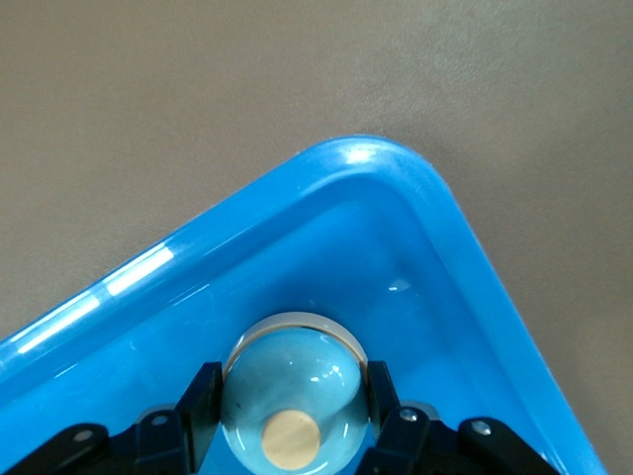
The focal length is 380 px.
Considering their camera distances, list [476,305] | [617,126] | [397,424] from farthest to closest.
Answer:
[617,126] > [476,305] > [397,424]

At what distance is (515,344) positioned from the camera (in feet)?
0.47

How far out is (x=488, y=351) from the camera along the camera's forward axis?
0.483 ft

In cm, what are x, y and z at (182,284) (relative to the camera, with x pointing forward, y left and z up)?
(15.6, 5.5, -1.9)

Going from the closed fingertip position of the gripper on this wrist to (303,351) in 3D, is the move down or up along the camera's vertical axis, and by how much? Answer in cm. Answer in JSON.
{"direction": "up", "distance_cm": 1.9}

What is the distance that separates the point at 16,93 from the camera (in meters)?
0.17

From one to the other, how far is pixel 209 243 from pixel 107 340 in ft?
0.26

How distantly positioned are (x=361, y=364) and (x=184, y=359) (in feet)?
0.28

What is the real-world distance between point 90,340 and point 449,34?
0.20 m

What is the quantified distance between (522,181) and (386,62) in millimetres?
78

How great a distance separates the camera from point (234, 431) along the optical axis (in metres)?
0.14

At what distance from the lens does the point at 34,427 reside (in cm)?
18.5

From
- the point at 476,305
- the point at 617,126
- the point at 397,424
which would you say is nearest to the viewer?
the point at 397,424

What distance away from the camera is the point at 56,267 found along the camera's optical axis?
176 mm

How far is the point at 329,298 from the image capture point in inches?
6.73

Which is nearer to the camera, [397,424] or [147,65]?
[397,424]

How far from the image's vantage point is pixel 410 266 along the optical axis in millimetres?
165

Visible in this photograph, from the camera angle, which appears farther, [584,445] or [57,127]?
[57,127]

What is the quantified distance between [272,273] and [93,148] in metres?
0.10

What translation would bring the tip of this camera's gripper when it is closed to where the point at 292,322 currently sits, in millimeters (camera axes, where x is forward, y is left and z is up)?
(-9, 0, 26)

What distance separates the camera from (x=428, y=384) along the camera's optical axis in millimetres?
175

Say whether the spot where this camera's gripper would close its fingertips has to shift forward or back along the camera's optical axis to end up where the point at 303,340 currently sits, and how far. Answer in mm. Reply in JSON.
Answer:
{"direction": "back", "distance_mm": 23}

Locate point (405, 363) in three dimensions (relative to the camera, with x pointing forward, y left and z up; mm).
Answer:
(174, -39, -57)

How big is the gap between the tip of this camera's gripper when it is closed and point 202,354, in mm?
45

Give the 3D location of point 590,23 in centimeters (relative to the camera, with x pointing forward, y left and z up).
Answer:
(15.5, -11.1, 8.8)

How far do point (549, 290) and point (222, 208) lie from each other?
0.481ft

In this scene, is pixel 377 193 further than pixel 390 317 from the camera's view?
No
